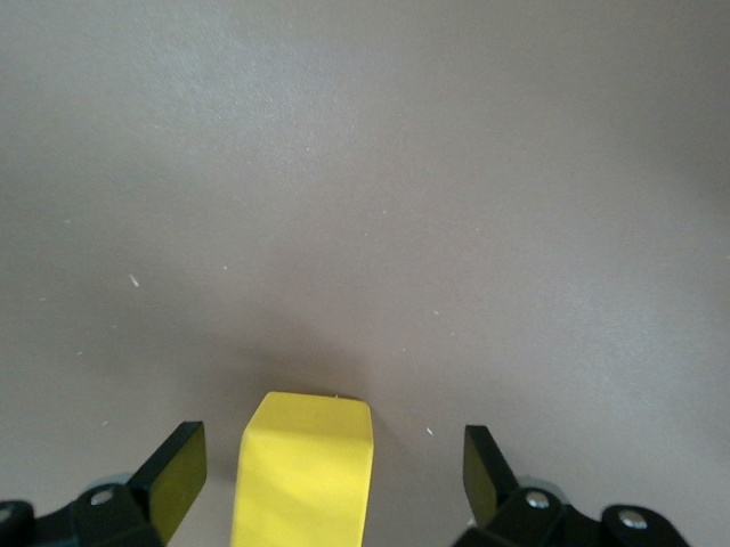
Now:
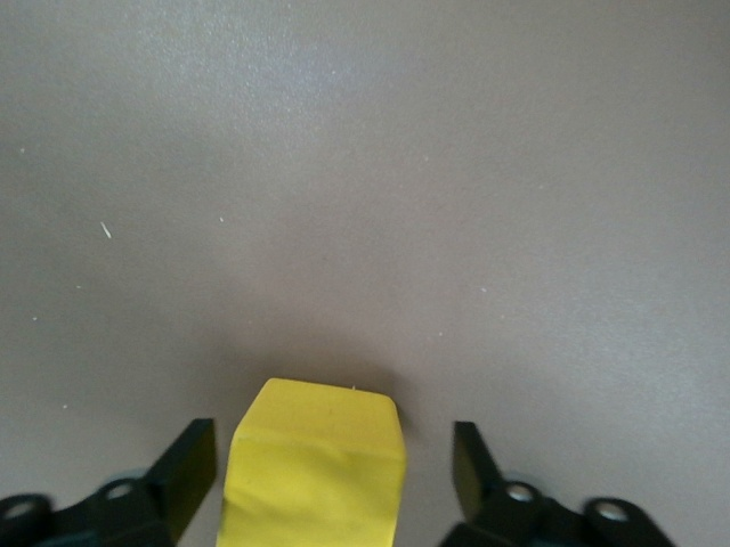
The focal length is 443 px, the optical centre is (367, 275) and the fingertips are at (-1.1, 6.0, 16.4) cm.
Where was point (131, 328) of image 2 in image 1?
[157, 357]
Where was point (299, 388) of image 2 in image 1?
[292, 398]
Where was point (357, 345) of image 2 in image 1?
[337, 362]
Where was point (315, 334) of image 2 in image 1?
[303, 355]
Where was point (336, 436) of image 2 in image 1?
[319, 433]
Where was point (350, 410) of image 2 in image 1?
[332, 414]
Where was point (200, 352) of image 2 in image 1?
[212, 374]
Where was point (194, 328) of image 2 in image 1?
[207, 355]
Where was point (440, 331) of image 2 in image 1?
[403, 347]
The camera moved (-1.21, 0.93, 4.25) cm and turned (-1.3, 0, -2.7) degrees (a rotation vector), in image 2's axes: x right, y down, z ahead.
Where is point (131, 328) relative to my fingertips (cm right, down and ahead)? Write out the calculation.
Same point in image 1: (157, 357)
Lens distortion: small
Without the rotation = (157, 357) rotated by (1.3, 0, 2.7) degrees = (154, 337)
Shift in x = 154 − 131 = 23 px
Pixels from centre = 154 − 367 = -213 px
Depth = (focal length × move right − pixels from centre × move ahead) ÷ shift = (443 × (-1.21) − (-213) × 4.25) ÷ 23 = (-536.03 − (-905.25)) ÷ 23 = 369.22 ÷ 23 = 16.1 cm
Right of the camera = (x − centre x) × depth ÷ focal length = (131 − 367) × 16.1 ÷ 443 = -8.6 cm
Down from the camera = (y − centre y) × depth ÷ focal length = (328 − 275) × 16.1 ÷ 443 = 1.9 cm
Offset = (right, down, depth) − fingertips = (-8.6, 1.9, 16.1) − (-1.1, 6.0, 16.4) = (-7.5, -4.1, -0.3) cm
If I closed now, would that point be between the fingertips? no
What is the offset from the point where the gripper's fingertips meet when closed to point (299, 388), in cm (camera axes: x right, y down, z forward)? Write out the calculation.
Same point in image 1: (292, 398)
Lens distortion: small
Without the rotation = (292, 398) rotated by (1.3, 0, 2.7) degrees = (287, 384)
Shift in x = 287 − 299 = -12 px
Pixels from centre = 287 − 367 = -80 px
Depth = (focal length × move right − pixels from centre × move ahead) ÷ shift = (443 × (-1.21) − (-80) × 4.25) ÷ (-12) = (-536.03 − (-340)) ÷ (-12) = -196.03 ÷ (-12) = 16.3 cm
Right of the camera = (x − centre x) × depth ÷ focal length = (299 − 367) × 16.3 ÷ 443 = -2.5 cm
Down from the camera = (y − centre y) × depth ÷ focal length = (388 − 275) × 16.3 ÷ 443 = 4.2 cm
Offset = (right, down, depth) − fingertips = (-2.5, 4.2, 16.3) − (-1.1, 6.0, 16.4) = (-1.4, -1.8, -0.1) cm
If I closed now, would that point be between the fingertips? no
